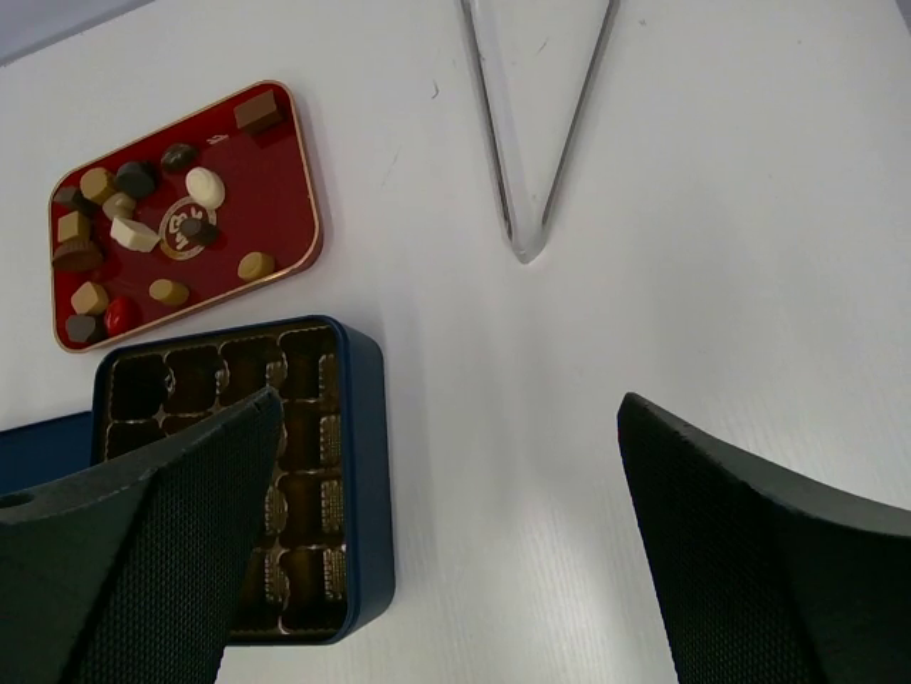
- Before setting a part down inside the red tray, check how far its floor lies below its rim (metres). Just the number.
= 0.02
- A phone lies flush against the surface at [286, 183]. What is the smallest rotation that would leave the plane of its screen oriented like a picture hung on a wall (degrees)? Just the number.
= 89
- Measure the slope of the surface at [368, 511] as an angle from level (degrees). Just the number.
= 89
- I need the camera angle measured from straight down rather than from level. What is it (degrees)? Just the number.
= 20
